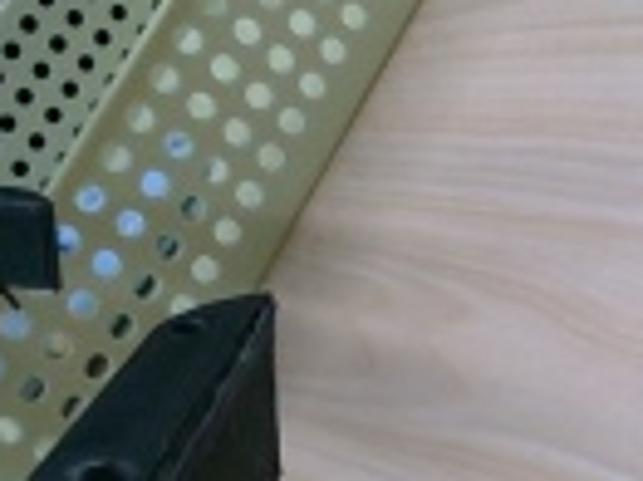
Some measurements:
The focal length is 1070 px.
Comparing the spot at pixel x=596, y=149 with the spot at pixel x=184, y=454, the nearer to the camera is the spot at pixel x=184, y=454.
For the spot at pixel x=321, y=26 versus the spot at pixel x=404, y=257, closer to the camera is the spot at pixel x=404, y=257.
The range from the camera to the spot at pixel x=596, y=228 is 10.6 in.
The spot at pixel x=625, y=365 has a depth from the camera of 9.4 in.
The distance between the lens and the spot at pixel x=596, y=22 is 12.4 in.
